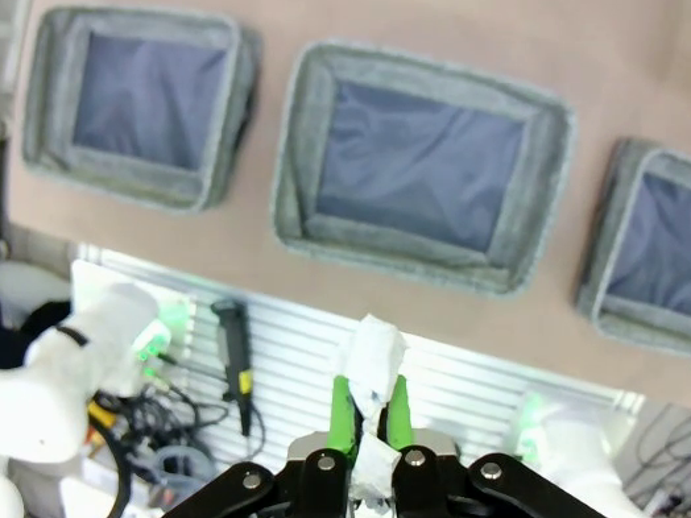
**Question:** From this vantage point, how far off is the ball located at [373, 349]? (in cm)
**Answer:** 14.1 centimeters

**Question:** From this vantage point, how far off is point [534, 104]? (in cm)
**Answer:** 48.1 centimeters

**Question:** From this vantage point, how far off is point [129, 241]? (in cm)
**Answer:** 61.6 centimeters

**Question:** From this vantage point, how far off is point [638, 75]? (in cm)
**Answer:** 47.4 centimeters

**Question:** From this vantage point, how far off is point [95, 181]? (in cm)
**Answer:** 53.5 centimeters

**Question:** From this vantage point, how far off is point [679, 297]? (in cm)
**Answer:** 53.0 centimeters

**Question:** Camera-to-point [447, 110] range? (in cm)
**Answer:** 51.5 centimeters

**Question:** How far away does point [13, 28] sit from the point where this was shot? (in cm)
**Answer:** 138.5 centimeters

